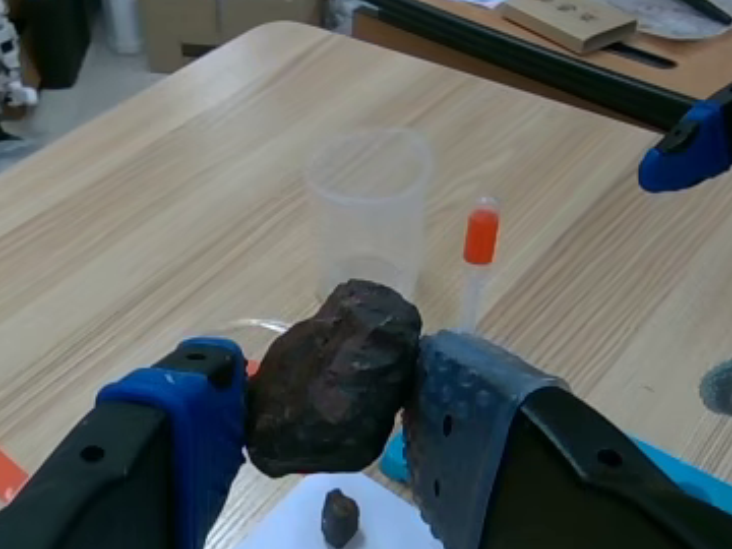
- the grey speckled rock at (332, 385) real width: 2.6 centimeters.
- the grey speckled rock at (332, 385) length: 4.0 centimeters.
